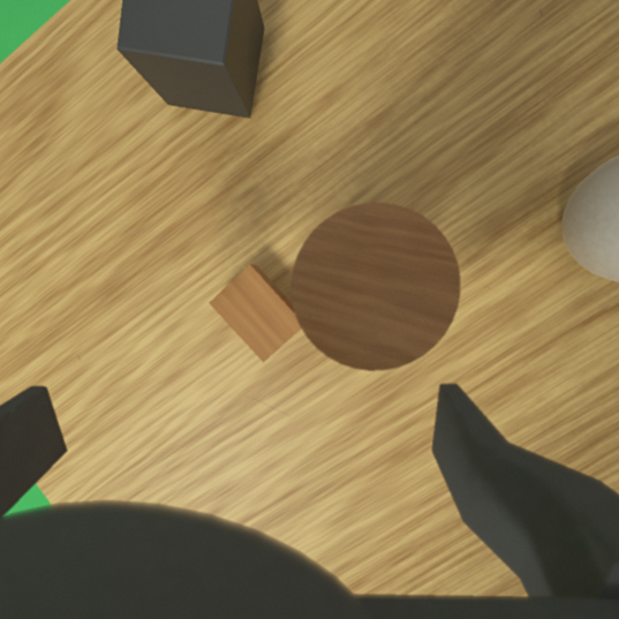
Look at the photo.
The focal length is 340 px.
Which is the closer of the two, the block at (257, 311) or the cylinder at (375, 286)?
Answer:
Looks like the cylinder.
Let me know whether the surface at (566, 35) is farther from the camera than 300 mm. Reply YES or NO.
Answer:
NO.
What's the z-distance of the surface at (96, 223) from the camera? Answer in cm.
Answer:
Roughly 18.9 cm.
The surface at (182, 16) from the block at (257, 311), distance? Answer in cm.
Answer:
Estimated: 12.4 cm.
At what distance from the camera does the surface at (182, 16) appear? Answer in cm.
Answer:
About 13.4 cm from the camera.
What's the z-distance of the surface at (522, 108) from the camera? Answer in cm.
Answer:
Estimated at 17.0 cm.
